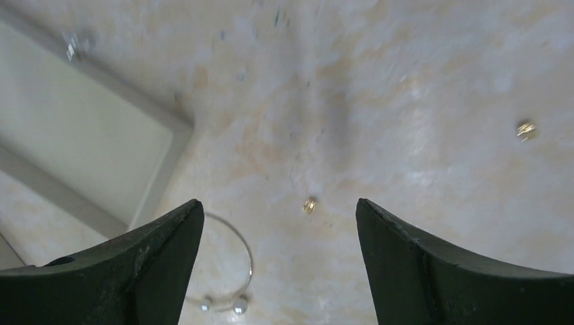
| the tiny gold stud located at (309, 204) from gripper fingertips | 10.6 cm |
